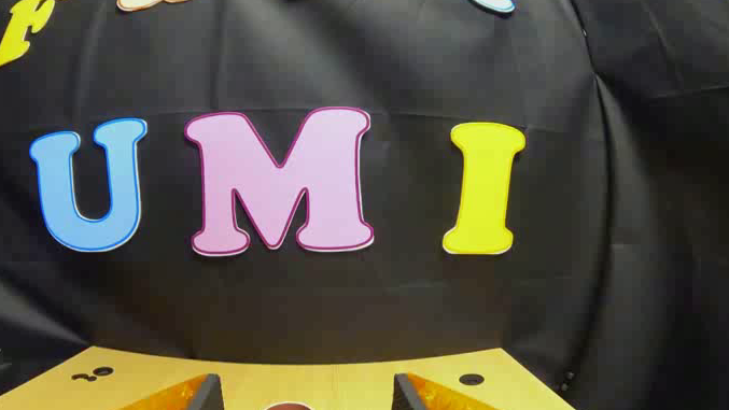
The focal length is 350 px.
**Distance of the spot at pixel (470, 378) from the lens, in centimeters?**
The spot at pixel (470, 378) sits about 60.8 cm away.

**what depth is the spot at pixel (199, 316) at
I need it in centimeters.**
I'd estimate 65.1 cm.

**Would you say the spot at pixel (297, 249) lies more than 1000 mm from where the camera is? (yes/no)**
no

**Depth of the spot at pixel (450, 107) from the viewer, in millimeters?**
The depth is 682 mm.

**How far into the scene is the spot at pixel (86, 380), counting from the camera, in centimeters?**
Depth: 49.1 cm.

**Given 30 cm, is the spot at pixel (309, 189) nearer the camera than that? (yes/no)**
no

